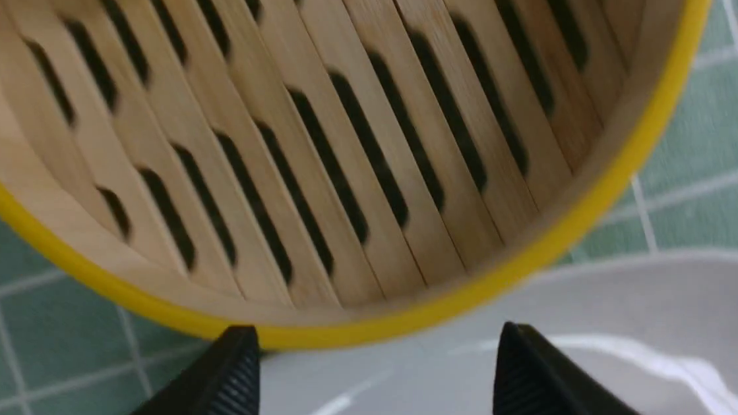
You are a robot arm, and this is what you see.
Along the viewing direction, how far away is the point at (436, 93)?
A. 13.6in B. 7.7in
B
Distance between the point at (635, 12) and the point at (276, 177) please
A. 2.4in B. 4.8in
B
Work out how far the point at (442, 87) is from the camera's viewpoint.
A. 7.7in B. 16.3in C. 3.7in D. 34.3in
A
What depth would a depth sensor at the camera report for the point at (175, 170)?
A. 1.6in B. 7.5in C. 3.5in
B
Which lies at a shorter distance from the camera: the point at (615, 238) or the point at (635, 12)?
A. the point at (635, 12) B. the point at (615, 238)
A
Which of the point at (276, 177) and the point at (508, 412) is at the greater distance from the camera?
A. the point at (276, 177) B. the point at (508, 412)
A
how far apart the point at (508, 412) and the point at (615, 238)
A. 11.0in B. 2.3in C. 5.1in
C
